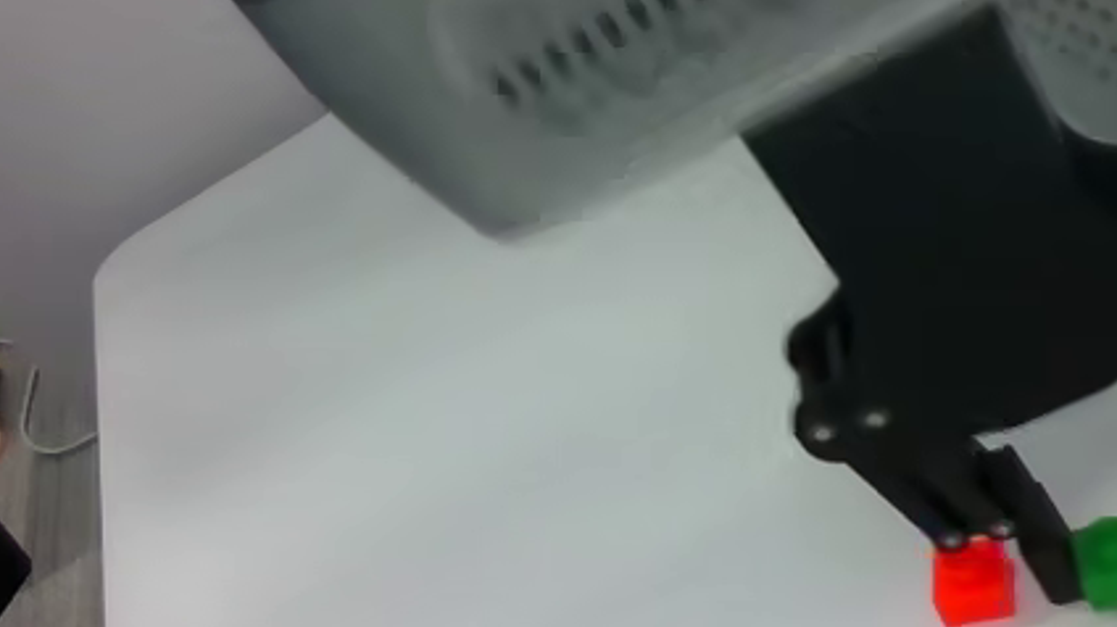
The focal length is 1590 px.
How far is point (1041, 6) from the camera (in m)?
0.416
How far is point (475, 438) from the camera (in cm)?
48.6
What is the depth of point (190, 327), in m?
0.640
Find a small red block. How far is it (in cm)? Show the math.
Location: (973, 578)
Edges: (934, 590), (1011, 575)
Span in the image = √((1011 - 934)² + (590 - 575)²) = 78 px
Actual span ≈ 1.6 cm
Distance = focal length · actual span / span in the image = 1590 · 1.6 / 78 = 32.6 cm
